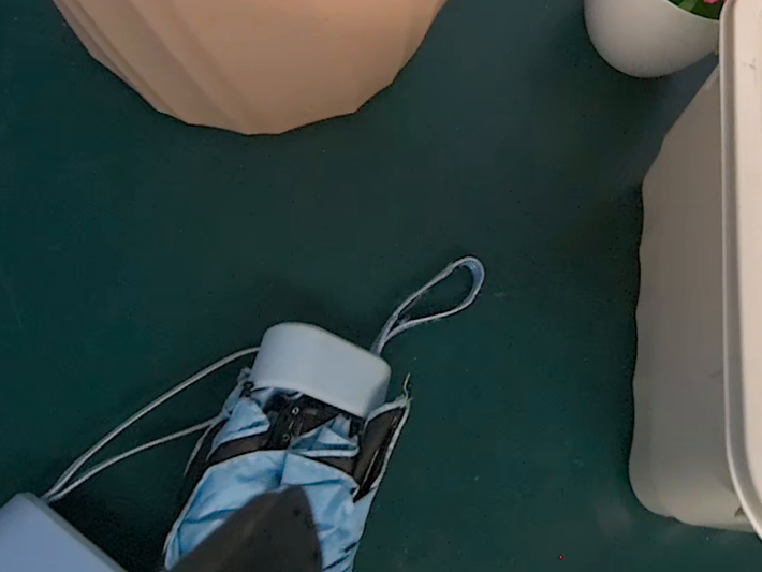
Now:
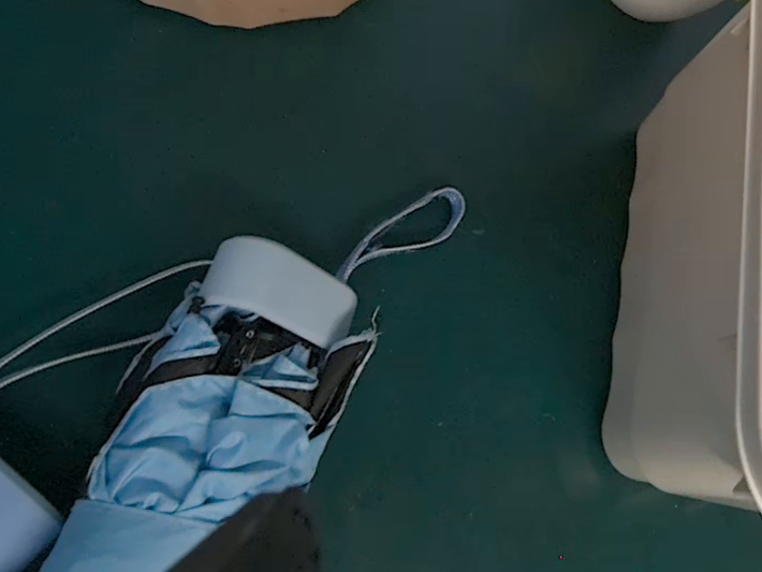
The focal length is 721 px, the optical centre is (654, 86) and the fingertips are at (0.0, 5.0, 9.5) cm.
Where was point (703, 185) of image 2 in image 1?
[695, 231]
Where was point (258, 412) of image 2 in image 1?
[306, 481]
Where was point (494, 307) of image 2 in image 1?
[519, 364]
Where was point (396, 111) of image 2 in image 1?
[416, 191]
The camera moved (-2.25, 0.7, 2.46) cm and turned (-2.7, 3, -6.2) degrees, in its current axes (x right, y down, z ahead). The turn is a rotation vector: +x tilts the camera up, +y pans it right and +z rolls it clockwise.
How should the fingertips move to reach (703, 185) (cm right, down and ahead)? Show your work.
Same point in image 1: (695, 231)
Lens distortion: small
With the camera's turn undone = (695, 231) rotated by (2.7, -3, 6.2) degrees = (643, 197)
Disparity in x = 643 − 703 = -60 px
Pixels from centre = 643 − 654 = -11 px
Depth = (focal length × move right − pixels from centre × move ahead) ÷ disparity = (721 × (-2.25) − (-11) × 2.46) ÷ (-60) = (-1622.25 − (-27.06)) ÷ (-60) = -1595.19 ÷ (-60) = 26.6 cm
Right of the camera ≈ 1.8 cm
Down from the camera ≈ 3.4 cm
Offset = (right, down, depth) − fingertips = (1.8, 3.4, 26.6) − (0.0, 5.0, 9.5) = (1.8, -1.6, 17.1) cm
Between the fingers? no
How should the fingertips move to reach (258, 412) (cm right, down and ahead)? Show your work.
Same point in image 1: (306, 481)
Lens distortion: small, but non-square pixels can throw off triangulation
Depth by eye ≈ 21.5 cm
Right of the camera ≈ -11.8 cm
Down from the camera ≈ 9.0 cm
Offset = (right, down, depth) − fingertips = (-11.8, 9.0, 21.5) − (0.0, 5.0, 9.5) = (-11.8, 4.0, 12.0) cm
Between the fingers? no
